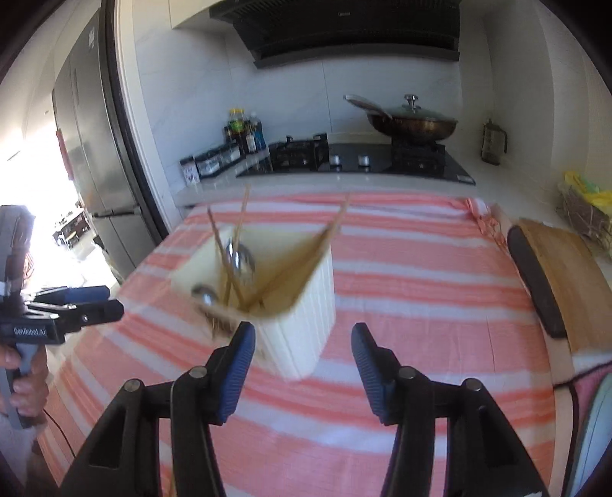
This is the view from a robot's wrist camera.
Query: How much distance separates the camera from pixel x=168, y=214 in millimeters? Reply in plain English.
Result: The camera sees pixel x=168, y=214 at a depth of 752 mm.
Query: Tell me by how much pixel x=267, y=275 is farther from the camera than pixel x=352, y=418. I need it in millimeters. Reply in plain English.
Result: Pixel x=267, y=275 is more remote from the camera than pixel x=352, y=418 by 111 mm.
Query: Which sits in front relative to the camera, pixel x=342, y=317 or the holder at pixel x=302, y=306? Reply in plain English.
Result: Between pixel x=342, y=317 and the holder at pixel x=302, y=306, the lens is nearest to the holder at pixel x=302, y=306.
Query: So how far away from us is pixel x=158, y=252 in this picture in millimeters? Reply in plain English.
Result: Seen from the camera, pixel x=158, y=252 lies at a depth of 549 mm.
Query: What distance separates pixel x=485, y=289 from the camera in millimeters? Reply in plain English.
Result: The z-distance from the camera to pixel x=485, y=289 is 296 mm.
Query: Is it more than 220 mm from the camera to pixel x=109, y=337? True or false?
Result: true
